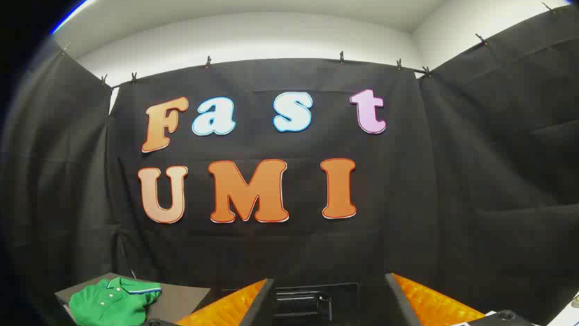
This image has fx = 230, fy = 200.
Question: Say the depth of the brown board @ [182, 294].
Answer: about 47.0 cm

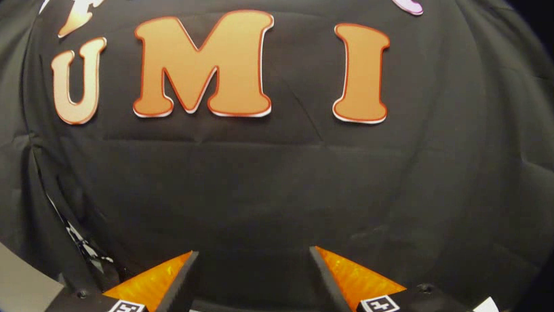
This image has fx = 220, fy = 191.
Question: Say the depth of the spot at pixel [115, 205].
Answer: about 62.7 cm

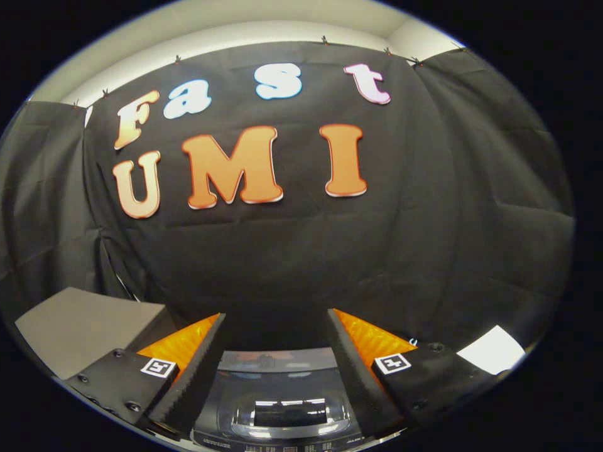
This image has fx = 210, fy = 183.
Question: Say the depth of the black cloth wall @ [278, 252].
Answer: about 78.3 cm

